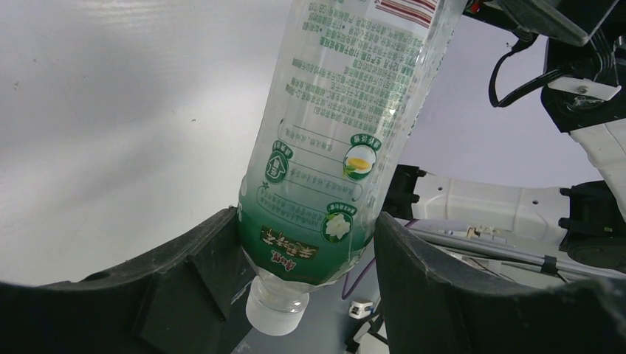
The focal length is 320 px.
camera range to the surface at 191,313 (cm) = 9
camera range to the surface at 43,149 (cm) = 20
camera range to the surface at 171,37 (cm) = 26
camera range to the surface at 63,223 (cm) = 21
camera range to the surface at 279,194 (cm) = 12
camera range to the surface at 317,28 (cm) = 11
